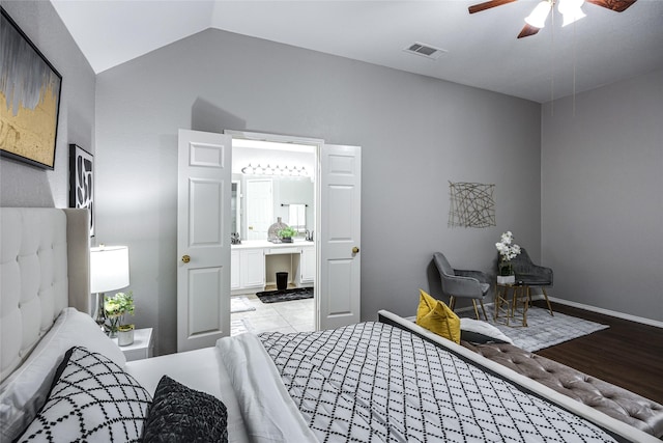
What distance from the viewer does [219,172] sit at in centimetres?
309

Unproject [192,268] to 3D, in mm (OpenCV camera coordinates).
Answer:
(-1210, 405, 2980)

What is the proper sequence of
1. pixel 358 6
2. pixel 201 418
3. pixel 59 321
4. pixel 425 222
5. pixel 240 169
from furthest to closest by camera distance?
pixel 240 169, pixel 425 222, pixel 358 6, pixel 59 321, pixel 201 418

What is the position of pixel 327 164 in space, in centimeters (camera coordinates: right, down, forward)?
(-4, -60, 360)

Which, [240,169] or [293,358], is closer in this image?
[293,358]

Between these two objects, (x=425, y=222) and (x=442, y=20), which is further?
(x=425, y=222)

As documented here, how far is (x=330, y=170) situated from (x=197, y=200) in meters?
1.37

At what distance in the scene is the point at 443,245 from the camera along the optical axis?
4.52 m

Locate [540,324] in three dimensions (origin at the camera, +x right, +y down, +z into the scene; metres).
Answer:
(2.52, 1.24, 4.14)

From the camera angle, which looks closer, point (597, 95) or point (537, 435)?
point (537, 435)

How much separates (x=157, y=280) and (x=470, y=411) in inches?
107

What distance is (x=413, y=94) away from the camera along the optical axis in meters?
4.25

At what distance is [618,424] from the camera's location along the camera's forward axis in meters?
1.23

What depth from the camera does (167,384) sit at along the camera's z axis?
1.17m

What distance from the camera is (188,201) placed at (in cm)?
295

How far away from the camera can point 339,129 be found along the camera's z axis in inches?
150

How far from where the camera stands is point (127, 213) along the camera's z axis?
9.53ft

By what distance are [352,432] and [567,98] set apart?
5.72 metres

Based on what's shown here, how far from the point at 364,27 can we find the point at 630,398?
328cm

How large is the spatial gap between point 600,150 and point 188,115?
5170 mm

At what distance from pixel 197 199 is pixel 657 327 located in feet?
17.5

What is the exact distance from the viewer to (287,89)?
355 centimetres

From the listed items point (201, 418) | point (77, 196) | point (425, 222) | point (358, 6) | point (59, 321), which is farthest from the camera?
point (425, 222)
